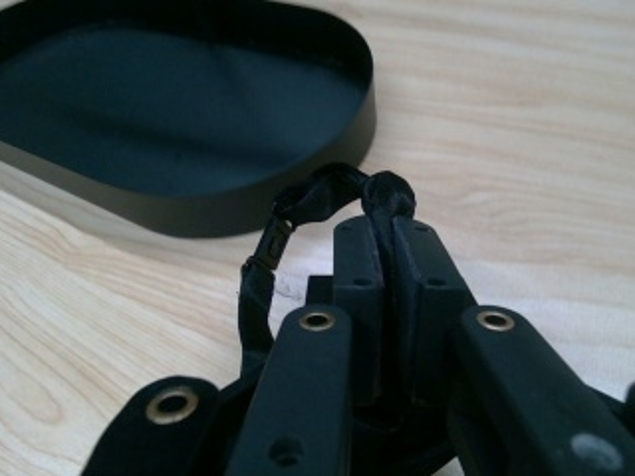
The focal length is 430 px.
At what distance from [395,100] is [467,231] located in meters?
0.097

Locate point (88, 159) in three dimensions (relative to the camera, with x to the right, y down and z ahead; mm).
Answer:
(-126, -43, 245)

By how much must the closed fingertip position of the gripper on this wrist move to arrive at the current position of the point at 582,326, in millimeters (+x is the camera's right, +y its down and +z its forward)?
(78, 25, 34)

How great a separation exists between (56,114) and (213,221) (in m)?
0.166

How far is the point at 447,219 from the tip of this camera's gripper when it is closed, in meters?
0.083

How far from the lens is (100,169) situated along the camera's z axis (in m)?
0.237

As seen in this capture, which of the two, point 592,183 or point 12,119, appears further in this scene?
point 12,119

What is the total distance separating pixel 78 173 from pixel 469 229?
169 mm

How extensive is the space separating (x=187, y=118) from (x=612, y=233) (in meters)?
0.222

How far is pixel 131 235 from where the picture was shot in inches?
8.17

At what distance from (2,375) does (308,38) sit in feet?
0.748

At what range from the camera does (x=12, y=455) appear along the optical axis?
0.154m

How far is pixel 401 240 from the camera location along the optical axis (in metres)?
0.096

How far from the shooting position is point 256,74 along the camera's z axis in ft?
0.881

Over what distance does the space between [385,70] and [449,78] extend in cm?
3.9

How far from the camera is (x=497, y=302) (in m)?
0.156

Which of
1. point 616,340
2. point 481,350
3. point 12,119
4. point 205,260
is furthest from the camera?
point 12,119

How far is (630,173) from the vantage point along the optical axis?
0.596 feet

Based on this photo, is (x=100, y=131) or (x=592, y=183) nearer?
(x=592, y=183)

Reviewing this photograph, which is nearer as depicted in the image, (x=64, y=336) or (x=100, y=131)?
(x=64, y=336)

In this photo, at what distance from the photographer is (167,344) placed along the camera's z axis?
0.170 m

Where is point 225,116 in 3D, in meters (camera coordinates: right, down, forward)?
(-0.052, -0.069, 0.248)

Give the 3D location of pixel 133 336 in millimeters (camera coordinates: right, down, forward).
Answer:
(-72, 39, 174)

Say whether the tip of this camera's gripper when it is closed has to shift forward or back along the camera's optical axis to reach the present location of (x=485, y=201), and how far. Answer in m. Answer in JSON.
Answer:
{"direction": "forward", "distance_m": 0.074}

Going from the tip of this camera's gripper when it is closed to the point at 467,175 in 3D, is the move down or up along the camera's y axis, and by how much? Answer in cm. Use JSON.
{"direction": "up", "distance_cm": 3.5}

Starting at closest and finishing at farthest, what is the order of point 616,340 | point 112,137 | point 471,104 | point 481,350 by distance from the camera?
point 481,350
point 616,340
point 471,104
point 112,137

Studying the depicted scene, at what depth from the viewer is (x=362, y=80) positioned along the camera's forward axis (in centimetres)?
23.7
